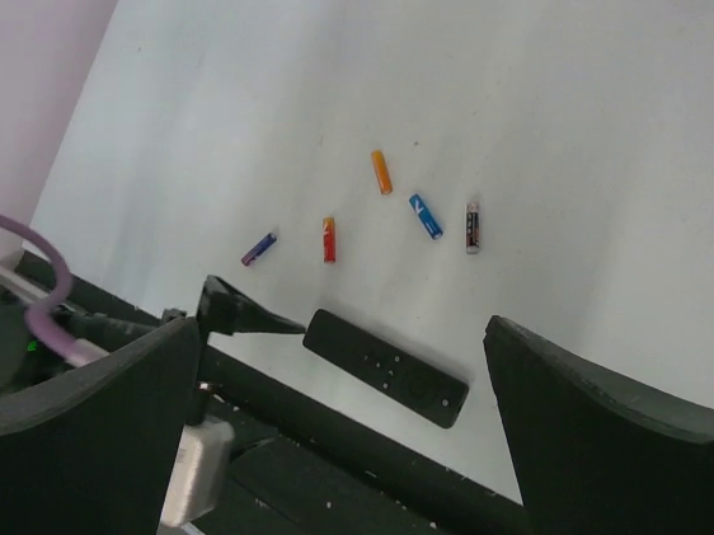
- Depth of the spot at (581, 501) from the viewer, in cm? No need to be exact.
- Estimated at 9cm.
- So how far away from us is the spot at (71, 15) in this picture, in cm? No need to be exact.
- I'd estimate 75cm.
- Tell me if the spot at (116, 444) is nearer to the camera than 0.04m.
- No
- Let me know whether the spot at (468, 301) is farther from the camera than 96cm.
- No
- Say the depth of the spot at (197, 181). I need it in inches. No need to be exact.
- Around 23in.
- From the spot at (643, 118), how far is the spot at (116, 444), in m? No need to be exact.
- 0.40m
